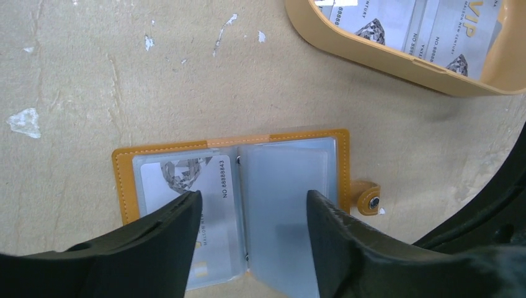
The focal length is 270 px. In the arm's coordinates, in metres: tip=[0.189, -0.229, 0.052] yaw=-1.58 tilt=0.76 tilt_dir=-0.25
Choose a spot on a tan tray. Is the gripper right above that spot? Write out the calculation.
Tan tray: pixel (503, 80)
Going straight down, the gripper lands at: (245, 184)
Error right in the image ~ 0.194 m
Error up in the image ~ 0.075 m
Image right, in the arm's axes = (cos(yaw), sin(yaw)) = (cos(-1.58), sin(-1.58)) = (-0.009, -1.000)
Image up, in the arm's axes = (-sin(yaw), cos(yaw)) = (1.000, -0.009)
Move = error right * image right + error up * image up = 0.194 * (-0.009, -1.000) + 0.075 * (1.000, -0.009) = (0.073, -0.195) m
New position = tip + move = (0.189, -0.229) + (0.073, -0.195) = (0.262, -0.424) m
Length of the move = sqrt(0.073**2 + (-0.195)**2) = 0.208 m
Lined up (within 0.02 m)? 0.208 >= 0.02, so no
